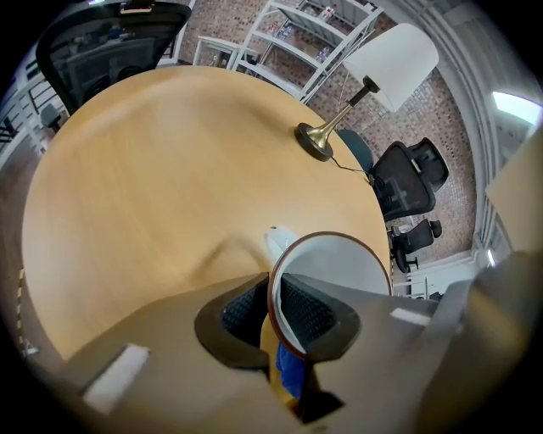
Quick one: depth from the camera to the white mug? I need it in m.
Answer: 0.105m.
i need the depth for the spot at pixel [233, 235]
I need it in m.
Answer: 0.139m.
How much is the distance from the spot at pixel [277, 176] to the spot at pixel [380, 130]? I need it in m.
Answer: 2.322m.
